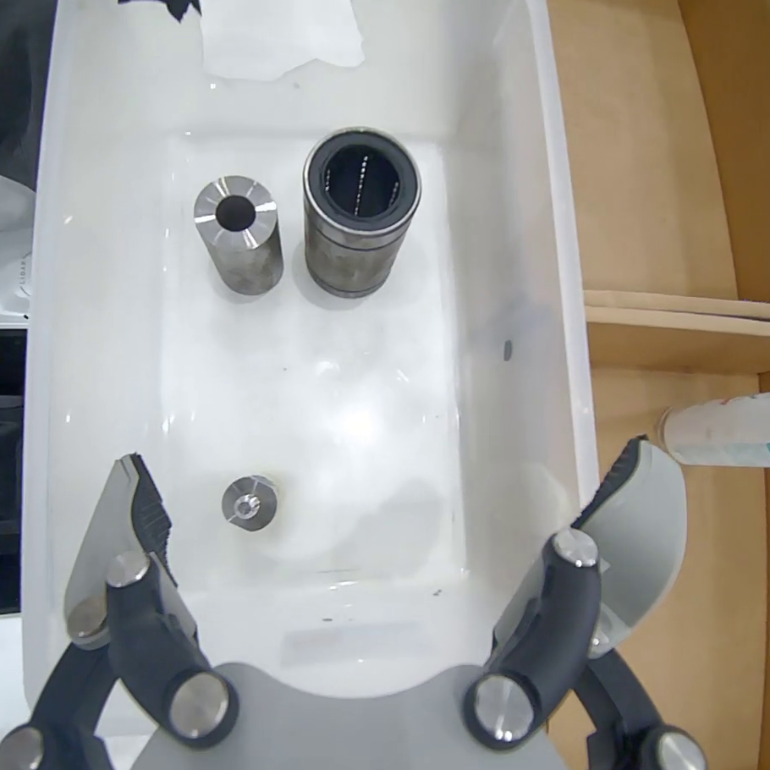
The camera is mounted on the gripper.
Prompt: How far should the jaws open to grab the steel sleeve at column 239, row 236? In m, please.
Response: 0.037 meters

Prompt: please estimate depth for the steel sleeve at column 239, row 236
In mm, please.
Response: 185 millimeters

